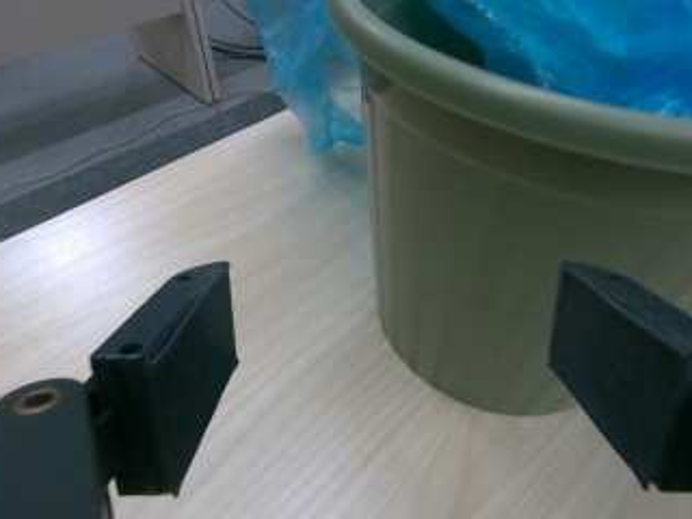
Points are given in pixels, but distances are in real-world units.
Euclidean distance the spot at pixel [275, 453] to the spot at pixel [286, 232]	16.8 centimetres.
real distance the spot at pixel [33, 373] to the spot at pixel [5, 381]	1.5 centimetres.
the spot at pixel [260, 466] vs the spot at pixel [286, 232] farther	The spot at pixel [286, 232].
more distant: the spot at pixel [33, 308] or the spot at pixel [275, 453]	The spot at pixel [33, 308].
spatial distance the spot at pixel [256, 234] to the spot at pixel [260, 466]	17.5 centimetres.
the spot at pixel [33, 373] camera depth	28.5 centimetres.
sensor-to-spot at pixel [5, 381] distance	28.1 centimetres.
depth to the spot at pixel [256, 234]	36.4 centimetres.
